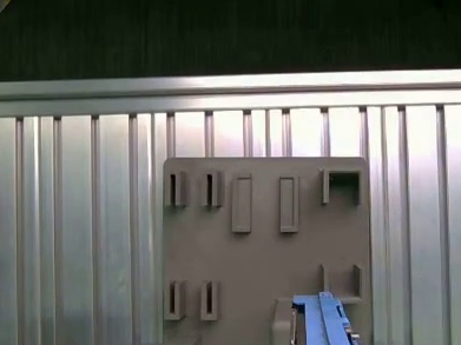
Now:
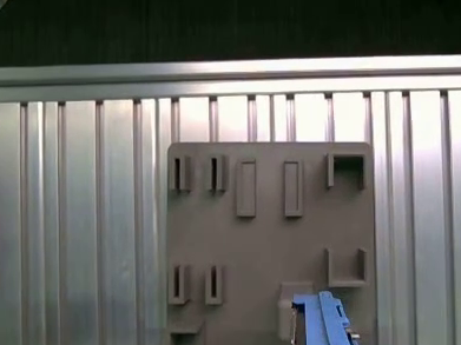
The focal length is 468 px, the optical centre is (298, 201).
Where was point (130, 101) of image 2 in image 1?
[126, 116]
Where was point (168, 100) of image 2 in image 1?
[163, 115]
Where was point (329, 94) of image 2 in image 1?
[325, 109]
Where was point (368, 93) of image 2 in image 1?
[364, 108]
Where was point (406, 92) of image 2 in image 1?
[402, 107]
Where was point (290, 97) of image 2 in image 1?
[286, 111]
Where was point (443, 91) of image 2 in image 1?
[440, 105]
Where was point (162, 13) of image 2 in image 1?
[160, 19]
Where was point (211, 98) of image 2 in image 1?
[207, 113]
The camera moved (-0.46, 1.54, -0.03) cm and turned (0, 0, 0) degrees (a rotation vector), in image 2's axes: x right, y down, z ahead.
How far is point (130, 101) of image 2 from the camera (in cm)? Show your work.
Same point in image 1: (126, 116)
Lens distortion: small
Without the rotation = (126, 116) rotated by (0, 0, 0) degrees = (126, 116)
Shift in y = 116 − 101 = 15 px
Pixels from centre = 116 − 201 = -85 px
Depth = (focal length × move down − pixels from centre × move ahead) ÷ shift = (468 × 1.54 − (-85) × (-0.03)) ÷ 15 = (720.72 − 2.55) ÷ 15 = 718.17 ÷ 15 = 47.9 cm
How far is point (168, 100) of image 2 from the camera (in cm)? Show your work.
Same point in image 1: (163, 115)
Lens distortion: small
Without the rotation = (163, 115) rotated by (0, 0, 0) degrees = (163, 115)
Shift in y = 115 − 100 = 15 px
Pixels from centre = 115 − 201 = -86 px
Depth = (focal length × move down − pixels from centre × move ahead) ÷ shift = (468 × 1.54 − (-86) × (-0.03)) ÷ 15 = (720.72 − 2.58) ÷ 15 = 718.14 ÷ 15 = 47.9 cm
